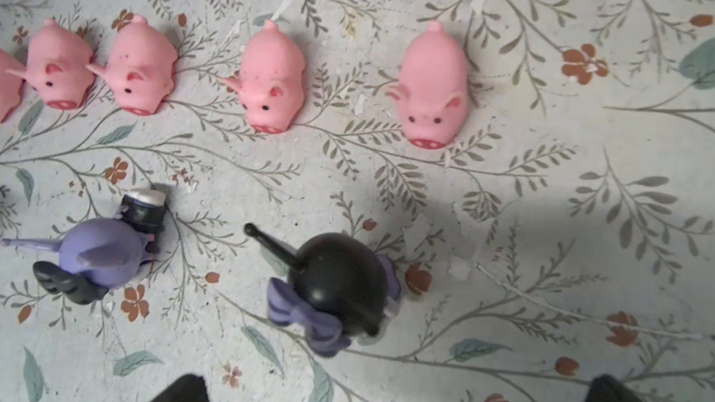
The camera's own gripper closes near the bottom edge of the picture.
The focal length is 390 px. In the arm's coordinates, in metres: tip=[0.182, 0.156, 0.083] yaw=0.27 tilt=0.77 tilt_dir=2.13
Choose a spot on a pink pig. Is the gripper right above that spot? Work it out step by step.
Pink pig: pixel (430, 89)
Going straight down, the gripper lands at: (439, 351)
Offset right in the image: about 0.003 m
Offset up in the image: about 0.099 m
Image right, in the arm's axes = (cos(yaw), sin(yaw)) = (cos(0.27), sin(0.27)) = (0.964, 0.267)
Image up, in the arm's axes = (-sin(yaw), cos(yaw)) = (-0.267, 0.964)
Move = offset right * image right + offset up * image up = 0.003 * (0.964, 0.267) + 0.099 * (-0.267, 0.964) = (-0.024, 0.096) m
New position = tip + move = (0.182, 0.156) + (-0.024, 0.096) = (0.158, 0.252) m
Distance to move = sqrt((-0.024)^2 + 0.096^2) = 0.099 m
Lined up (within 0.02 m)? 0.099 >= 0.02, so no
